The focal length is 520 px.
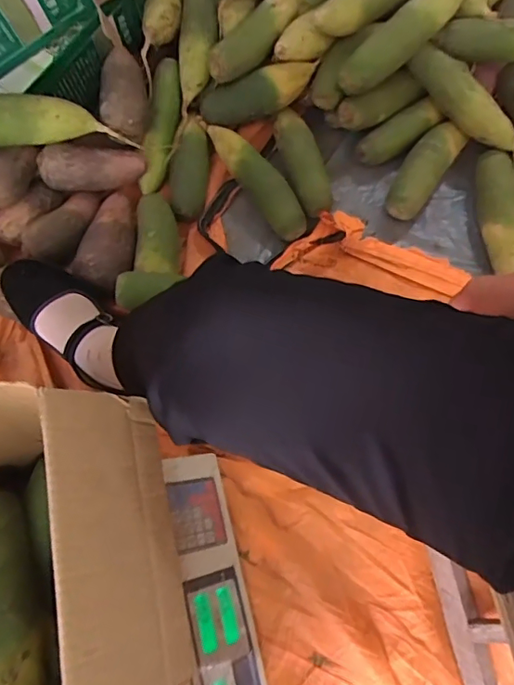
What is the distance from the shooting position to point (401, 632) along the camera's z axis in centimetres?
57.6

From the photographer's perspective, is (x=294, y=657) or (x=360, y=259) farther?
(x=360, y=259)

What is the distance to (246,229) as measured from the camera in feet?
2.552

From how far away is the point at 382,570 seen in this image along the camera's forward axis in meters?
0.598

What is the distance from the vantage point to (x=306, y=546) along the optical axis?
60.3cm

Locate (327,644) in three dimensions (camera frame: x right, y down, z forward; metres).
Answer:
(0.080, 0.343, 0.589)

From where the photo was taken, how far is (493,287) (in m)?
0.500

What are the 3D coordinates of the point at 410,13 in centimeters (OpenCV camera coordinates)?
(21.2, -45.4, 71.6)

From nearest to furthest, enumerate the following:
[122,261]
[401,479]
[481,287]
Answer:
[401,479], [481,287], [122,261]

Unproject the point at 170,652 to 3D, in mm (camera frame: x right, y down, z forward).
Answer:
(-53, 189, 315)

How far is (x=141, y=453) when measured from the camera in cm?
35.6

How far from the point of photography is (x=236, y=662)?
55.4 cm

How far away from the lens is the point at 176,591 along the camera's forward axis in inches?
13.17

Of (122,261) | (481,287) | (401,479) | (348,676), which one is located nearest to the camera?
(401,479)

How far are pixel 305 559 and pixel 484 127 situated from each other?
642 millimetres

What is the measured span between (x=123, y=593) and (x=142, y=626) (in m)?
0.022

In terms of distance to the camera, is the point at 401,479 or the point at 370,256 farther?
the point at 370,256

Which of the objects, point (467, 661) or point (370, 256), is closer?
point (467, 661)

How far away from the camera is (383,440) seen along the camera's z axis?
0.288 metres

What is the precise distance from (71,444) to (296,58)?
0.667 meters

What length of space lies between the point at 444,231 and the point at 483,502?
0.545 metres

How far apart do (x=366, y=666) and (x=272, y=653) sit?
0.349 ft

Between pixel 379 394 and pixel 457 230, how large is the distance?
562mm
